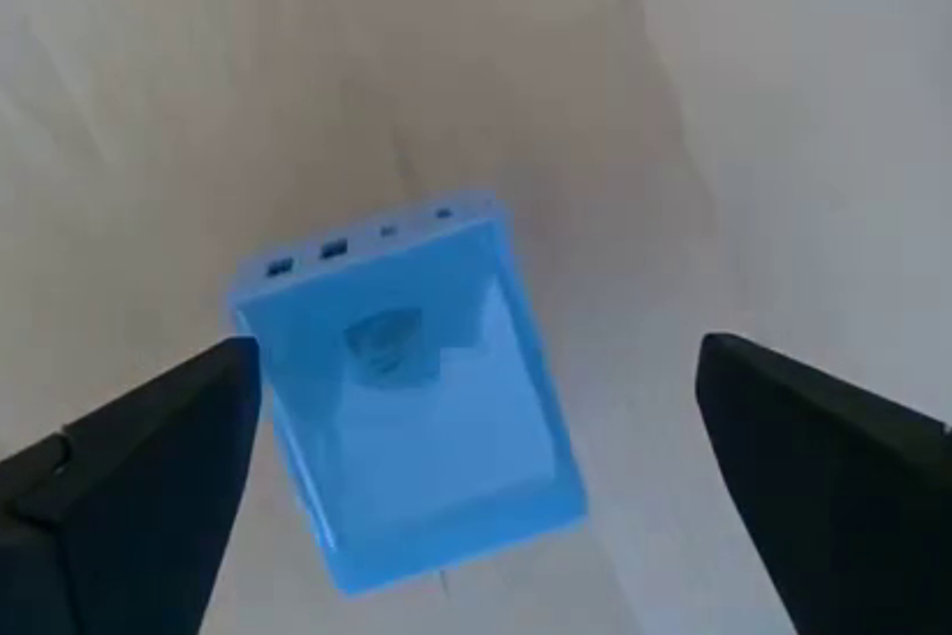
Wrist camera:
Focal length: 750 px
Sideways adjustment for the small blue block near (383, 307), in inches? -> left by 0.6 in
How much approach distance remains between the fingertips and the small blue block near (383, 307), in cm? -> 0.7 cm
